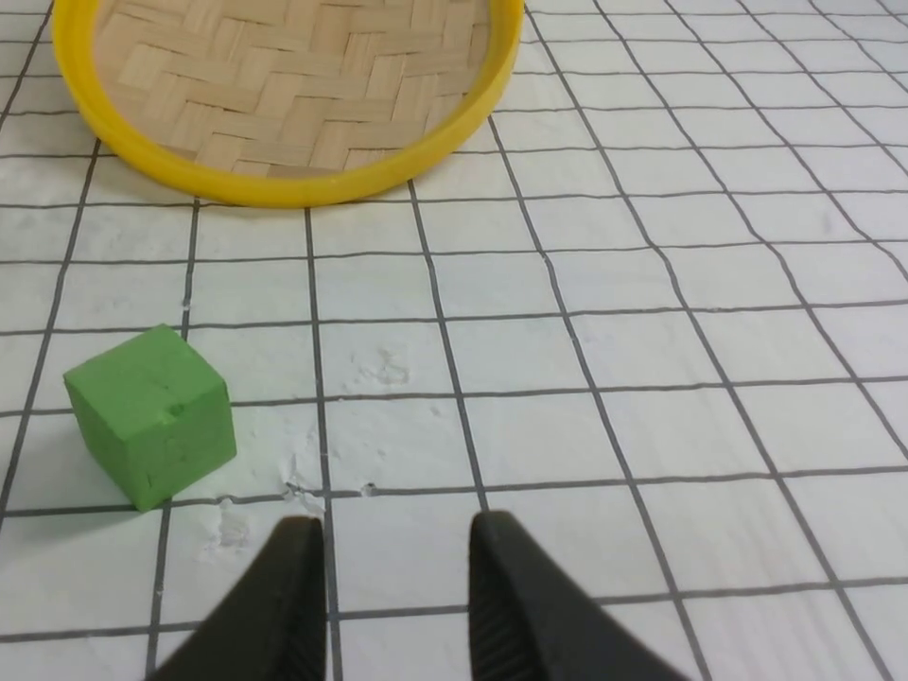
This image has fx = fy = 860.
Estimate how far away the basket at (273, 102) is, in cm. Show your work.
True size ≈ 18.7 cm
Opposite edges: (77, 103), (495, 103)
Apparent size = 495 − 77 = 418 px
Depth = focal length × true size / apparent size = 860 × 18.7 / 418 = 38.5 cm
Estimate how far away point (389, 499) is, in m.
0.263
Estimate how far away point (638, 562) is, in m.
0.250
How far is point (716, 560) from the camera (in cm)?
25.1
